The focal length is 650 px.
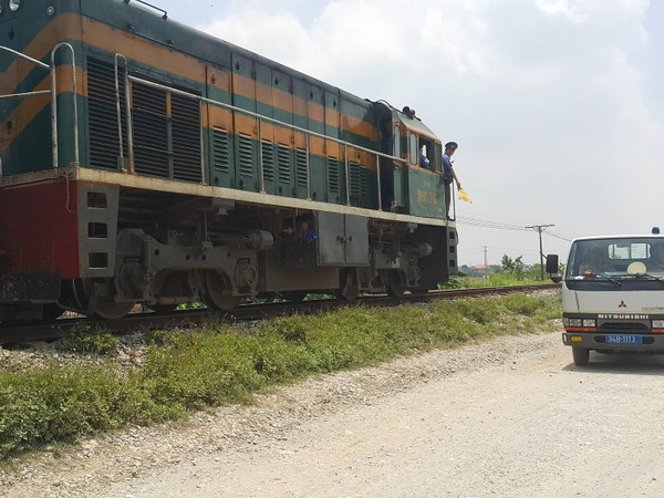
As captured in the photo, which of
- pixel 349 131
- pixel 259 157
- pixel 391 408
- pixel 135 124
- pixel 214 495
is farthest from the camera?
pixel 349 131

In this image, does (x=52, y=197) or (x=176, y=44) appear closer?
(x=52, y=197)

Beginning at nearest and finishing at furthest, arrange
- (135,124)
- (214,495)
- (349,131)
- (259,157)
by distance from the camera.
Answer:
1. (214,495)
2. (135,124)
3. (259,157)
4. (349,131)

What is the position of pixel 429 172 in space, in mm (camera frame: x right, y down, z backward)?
(2077, -1634, -13875)

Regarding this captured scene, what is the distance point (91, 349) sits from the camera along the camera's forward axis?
5795 mm

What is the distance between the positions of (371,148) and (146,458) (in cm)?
934

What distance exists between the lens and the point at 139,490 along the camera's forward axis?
3.72 metres

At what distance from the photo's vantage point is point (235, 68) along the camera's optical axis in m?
9.14

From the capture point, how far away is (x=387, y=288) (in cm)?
1317

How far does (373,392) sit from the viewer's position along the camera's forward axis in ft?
21.4

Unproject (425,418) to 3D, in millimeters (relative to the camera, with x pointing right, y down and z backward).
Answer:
(798, 1452, -5582)

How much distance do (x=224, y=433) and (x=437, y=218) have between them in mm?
9965

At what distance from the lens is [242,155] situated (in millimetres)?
8990

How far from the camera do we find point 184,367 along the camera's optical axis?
5472 millimetres

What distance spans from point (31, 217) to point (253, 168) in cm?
365

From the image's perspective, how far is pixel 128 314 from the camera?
8.79 metres

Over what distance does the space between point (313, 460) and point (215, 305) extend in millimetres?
4511

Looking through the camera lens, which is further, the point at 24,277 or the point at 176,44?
the point at 176,44

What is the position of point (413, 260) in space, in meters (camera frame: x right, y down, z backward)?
(1.69, 0.24, -13.61)

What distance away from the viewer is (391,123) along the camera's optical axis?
12.8m

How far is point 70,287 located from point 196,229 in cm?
173

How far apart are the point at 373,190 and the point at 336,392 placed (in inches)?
267

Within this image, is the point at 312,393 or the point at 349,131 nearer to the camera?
the point at 312,393
